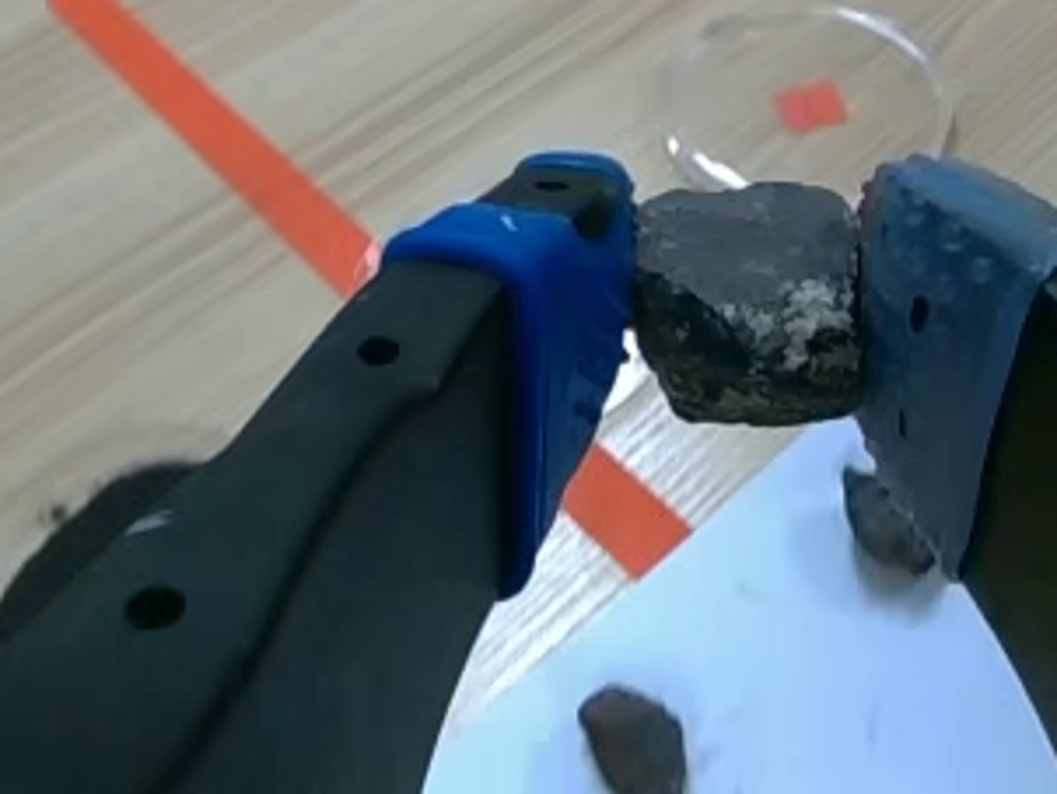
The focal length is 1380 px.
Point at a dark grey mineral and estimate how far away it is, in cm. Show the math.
Position in the image: (743, 295)
Opposite edges: (747, 190), (747, 421)
Span in pixels = 421 - 190 = 231 px
Actual span ~ 2.4 cm
Depth = focal length * actual span / span in pixels = 1380 * 2.4 / 231 = 14.3 cm
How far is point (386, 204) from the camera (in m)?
0.426
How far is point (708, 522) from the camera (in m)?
0.341
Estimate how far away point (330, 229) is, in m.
0.421
